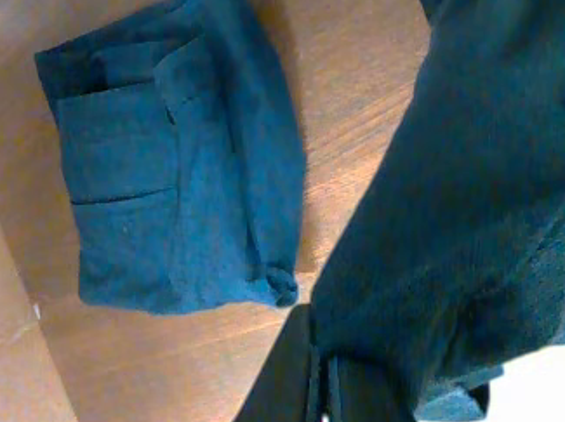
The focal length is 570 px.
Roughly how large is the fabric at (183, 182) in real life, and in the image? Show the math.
True span ≈ 26.5 cm
Edge pixels: (150, 7), (207, 307)
Apparent span = √((207 - 150)² + (307 - 7)²) = 305 px
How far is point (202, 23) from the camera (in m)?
0.449
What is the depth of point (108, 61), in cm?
48.8
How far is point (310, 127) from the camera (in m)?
0.443
